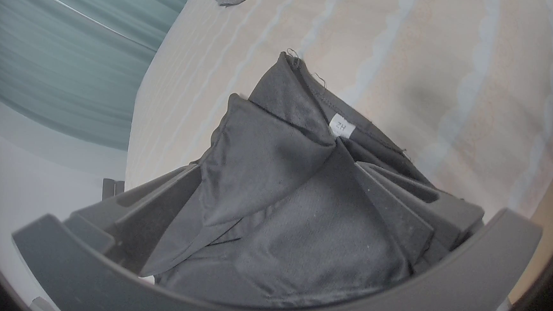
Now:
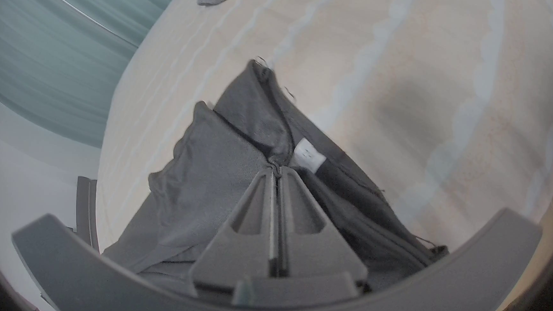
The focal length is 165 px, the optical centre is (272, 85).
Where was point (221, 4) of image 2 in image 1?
[242, 3]
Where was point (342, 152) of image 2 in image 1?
[368, 122]
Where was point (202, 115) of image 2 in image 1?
[238, 105]
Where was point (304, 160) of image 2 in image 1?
[338, 131]
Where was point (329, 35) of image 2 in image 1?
[349, 27]
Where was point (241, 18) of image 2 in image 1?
[265, 16]
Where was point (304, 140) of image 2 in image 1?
[336, 115]
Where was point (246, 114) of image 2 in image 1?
[283, 97]
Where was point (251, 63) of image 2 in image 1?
[283, 55]
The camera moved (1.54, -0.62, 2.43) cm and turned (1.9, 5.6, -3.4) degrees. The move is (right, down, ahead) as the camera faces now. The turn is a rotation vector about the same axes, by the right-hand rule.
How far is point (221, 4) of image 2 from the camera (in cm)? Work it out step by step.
Match in image 1: (242, 3)
Lens distortion: too large to triangulate
Depth ~ 30.0 cm
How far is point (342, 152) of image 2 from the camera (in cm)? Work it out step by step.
Match in image 1: (368, 122)
Lens distortion: too large to triangulate
Depth ~ 9.1 cm
